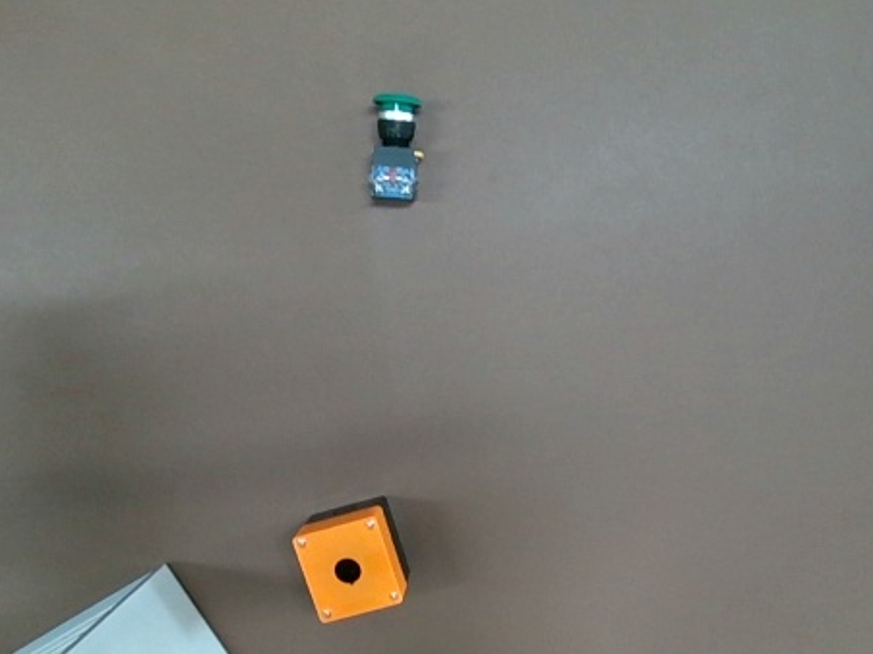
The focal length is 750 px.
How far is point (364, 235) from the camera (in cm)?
61.8
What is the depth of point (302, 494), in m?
0.662
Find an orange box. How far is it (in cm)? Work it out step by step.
Location: (349, 548)
Opposite edges: (336, 510), (368, 612)
Apparent size = sqrt((368 - 336)^2 + (612 - 510)^2) = 107 px
True size ≈ 8.8 cm
Depth = focal length * true size / apparent size = 750 * 8.8 / 107 = 61.7 cm
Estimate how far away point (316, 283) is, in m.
0.626
